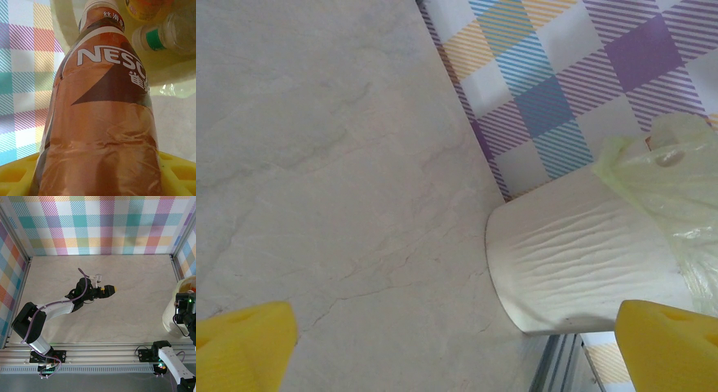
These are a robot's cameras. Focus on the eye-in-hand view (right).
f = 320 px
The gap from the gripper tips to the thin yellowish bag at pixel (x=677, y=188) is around 335 millimeters.
